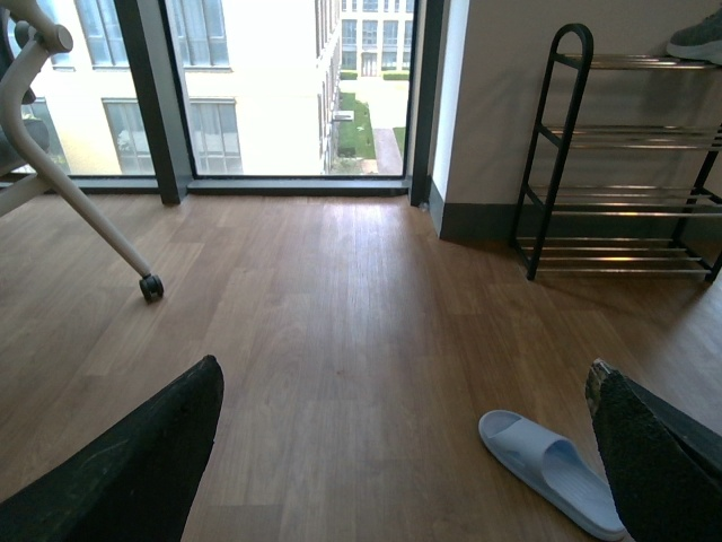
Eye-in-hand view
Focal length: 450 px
Q: distance camera the spot at (390,331)
Answer in centimeters. Tell me briefly.
A: Depth: 86.9 centimeters.
Q: How far off is the spot at (653,269) from whoever took this picture? Answer in centimeters. Tell me briefly.
A: Close to 107.8 centimeters.
Q: Range to the spot at (535,394)? Answer in centimeters. Answer in a sentence.
A: That's 73.9 centimeters.
Q: I wonder if the spot at (148,356) is further away from the camera than the spot at (623,278). Reply YES or NO.
A: NO
Q: Find the depth of the spot at (598,295). Answer in centimeters. Tell me briefly.
A: About 98.0 centimeters.
Q: Along the viewing direction, how far away is the spot at (484,252)? Answer in centimeters. Tell me briefly.
A: Estimated at 113.6 centimeters.
